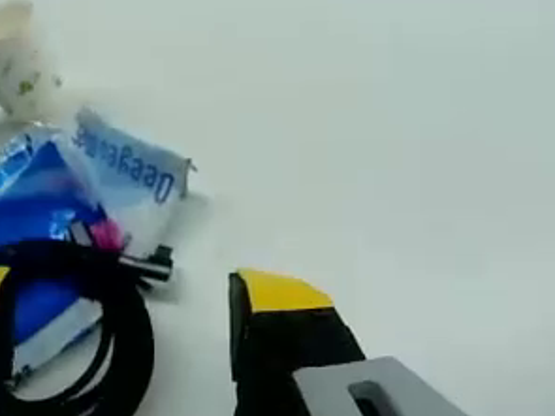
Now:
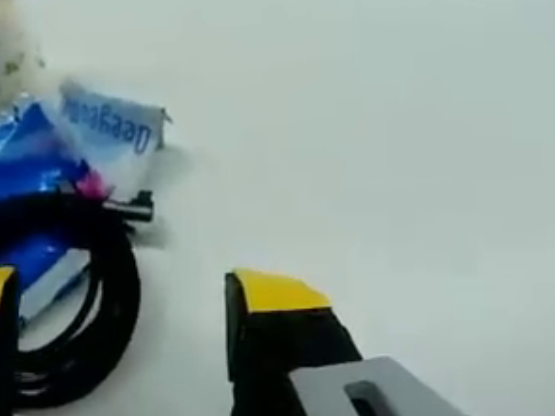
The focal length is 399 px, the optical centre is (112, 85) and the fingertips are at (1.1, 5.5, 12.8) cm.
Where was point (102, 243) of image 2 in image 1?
[115, 297]
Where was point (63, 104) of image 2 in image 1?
[79, 134]
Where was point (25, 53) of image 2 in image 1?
[40, 72]
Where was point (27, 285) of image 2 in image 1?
[32, 330]
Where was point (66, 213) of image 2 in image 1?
[79, 263]
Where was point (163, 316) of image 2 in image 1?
[178, 375]
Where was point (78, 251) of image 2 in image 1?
[89, 301]
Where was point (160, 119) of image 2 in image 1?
[185, 168]
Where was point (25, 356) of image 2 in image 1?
[31, 405]
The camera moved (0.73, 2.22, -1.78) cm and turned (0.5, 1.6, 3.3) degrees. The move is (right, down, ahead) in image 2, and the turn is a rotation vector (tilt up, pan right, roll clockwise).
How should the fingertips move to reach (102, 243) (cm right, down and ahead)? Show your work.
Same point in image 1: (115, 297)
Lens distortion: too large to triangulate
Depth ≈ 16.9 cm
Right of the camera ≈ -0.5 cm
Down from the camera ≈ 7.1 cm
From the fingertips = (right, down, depth) - fingertips = (-0.5, 7.1, 16.9) - (1.1, 5.5, 12.8) = (-1.6, 1.6, 4.1) cm
Is that point where the fingertips would close? no
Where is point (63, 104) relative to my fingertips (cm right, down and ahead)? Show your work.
Same point in image 1: (79, 134)
Lens distortion: small
Corrected for the turn = (79, 134) rotated by (-0.5, -1.6, -3.3) degrees = (71, 140)
Shift in y = 140 - 104 = 36 px
Pixels from centre = 140 - 85 = 55 px
Depth = (focal length * move down - pixels from centre * move ahead) / shift = (399 * 2.22 - 55 * (-1.78)) / 36 = (885.78 - (-97.9)) / 36 = 983.68 / 36 = 27.3 cm
Right of the camera = (x - centre x) * depth / focal length = (63 - 112) * 27.3 / 399 = -3.4 cm
Down from the camera = (y - centre y) * depth / focal length = (104 - 85) * 27.3 / 399 = 1.3 cm
From the fingertips = (right, down, depth) - fingertips = (-3.4, 1.3, 27.3) - (1.1, 5.5, 12.8) = (-4.5, -4.2, 14.5) cm
Is that point where the fingertips would close? no
